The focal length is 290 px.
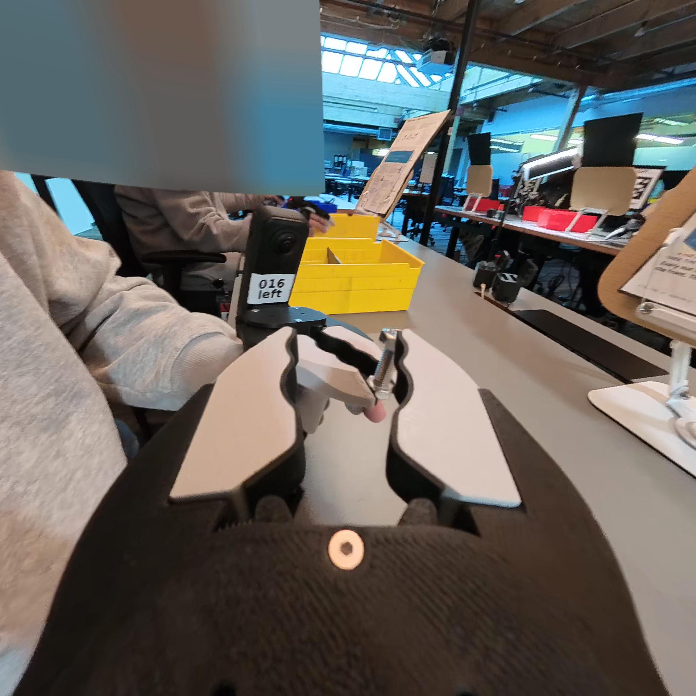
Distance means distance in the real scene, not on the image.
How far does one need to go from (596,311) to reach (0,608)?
2.97m

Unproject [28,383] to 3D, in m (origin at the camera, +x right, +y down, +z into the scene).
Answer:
(-0.213, 0.024, 0.195)

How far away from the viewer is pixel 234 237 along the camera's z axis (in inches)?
37.65

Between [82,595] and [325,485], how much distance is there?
233 mm

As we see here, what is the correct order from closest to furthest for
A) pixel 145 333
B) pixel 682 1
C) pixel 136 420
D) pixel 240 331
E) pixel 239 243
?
pixel 240 331 → pixel 145 333 → pixel 136 420 → pixel 239 243 → pixel 682 1

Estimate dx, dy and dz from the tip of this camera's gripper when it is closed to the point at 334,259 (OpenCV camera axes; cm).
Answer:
(-2.8, -18.4, 48.7)

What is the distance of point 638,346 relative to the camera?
55.2 centimetres

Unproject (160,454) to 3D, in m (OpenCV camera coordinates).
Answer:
(-0.045, 0.026, 0.071)

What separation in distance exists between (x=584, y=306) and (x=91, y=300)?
293.1 centimetres

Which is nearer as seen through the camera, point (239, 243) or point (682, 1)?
point (239, 243)

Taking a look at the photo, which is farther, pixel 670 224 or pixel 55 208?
pixel 55 208

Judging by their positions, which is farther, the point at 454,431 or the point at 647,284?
the point at 647,284

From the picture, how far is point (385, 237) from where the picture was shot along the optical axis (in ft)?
4.44

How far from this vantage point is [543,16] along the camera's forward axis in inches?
167.57

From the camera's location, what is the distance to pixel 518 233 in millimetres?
2200

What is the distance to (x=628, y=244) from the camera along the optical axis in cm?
35.6

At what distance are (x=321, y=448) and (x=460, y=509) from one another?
0.25 metres

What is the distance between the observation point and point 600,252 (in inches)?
60.83

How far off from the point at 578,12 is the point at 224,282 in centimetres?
729.3

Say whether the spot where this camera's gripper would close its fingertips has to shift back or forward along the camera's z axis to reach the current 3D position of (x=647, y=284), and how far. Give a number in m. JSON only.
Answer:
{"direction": "forward", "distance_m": 0.176}

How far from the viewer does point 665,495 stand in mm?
280

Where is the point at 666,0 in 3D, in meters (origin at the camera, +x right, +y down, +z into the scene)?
(4.344, -4.734, 3.979)

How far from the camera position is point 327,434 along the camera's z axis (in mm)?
314

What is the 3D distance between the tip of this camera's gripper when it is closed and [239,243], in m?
0.98

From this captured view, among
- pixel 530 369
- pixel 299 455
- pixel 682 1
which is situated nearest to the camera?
pixel 299 455

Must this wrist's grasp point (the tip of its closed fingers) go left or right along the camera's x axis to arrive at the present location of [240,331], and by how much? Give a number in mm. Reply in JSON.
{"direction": "left", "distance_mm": 79}

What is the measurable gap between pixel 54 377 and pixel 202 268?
900 millimetres
